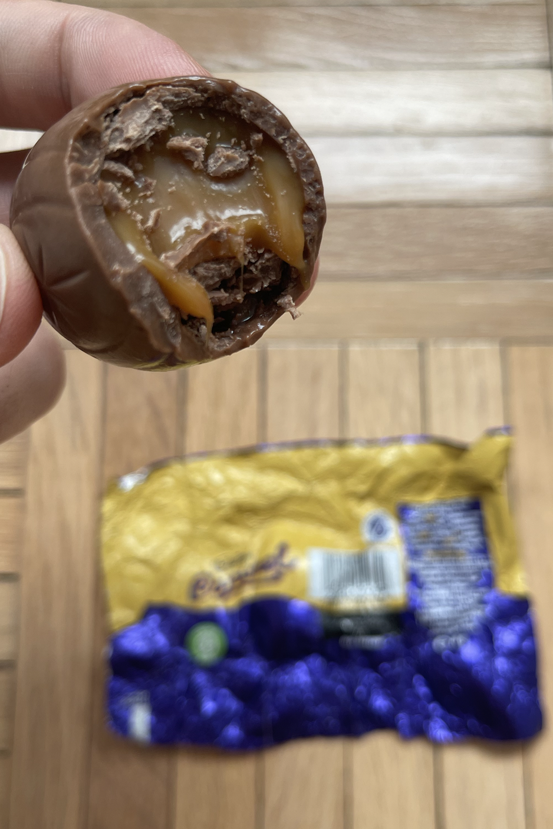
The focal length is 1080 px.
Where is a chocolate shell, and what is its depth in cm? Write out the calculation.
Pixel: (120, 276)
Edges: (46, 134), (267, 326)
Apparent size = √((267 - 46)² + (326 - 134)²) = 293 px
Physical size ≈ 4.9 cm
Depth = focal length × physical size / apparent size = 1080 × 4.9 / 293 = 18.1 cm
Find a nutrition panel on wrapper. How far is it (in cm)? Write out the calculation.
Pixel: (446, 566)
Edges: (441, 501), (453, 644)
Apparent size = √((453 - 441)² + (644 - 501)²) = 144 px
Physical size ≈ 3.5 cm
Depth = focal length × physical size / apparent size = 1080 × 3.5 / 144 = 26.2 cm
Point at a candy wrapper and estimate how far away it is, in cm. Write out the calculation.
Pixel: (318, 595)
Edges: (108, 598), (523, 592)
Apparent size = √((523 - 108)² + (598 - 592)²) = 415 px
Physical size ≈ 10.1 cm
Depth = focal length × physical size / apparent size = 1080 × 10.1 / 415 = 26.3 cm
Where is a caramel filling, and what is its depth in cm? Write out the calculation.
Pixel: (204, 204)
Edges: (108, 214), (302, 192)
Apparent size = √((302 - 108)² + (214 - 192)²) = 195 px
Physical size ≈ 3.3 cm
Depth = focal length × physical size / apparent size = 1080 × 3.3 / 195 = 18.3 cm
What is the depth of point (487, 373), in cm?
27.6
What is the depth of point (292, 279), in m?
0.19
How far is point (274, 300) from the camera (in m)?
0.19
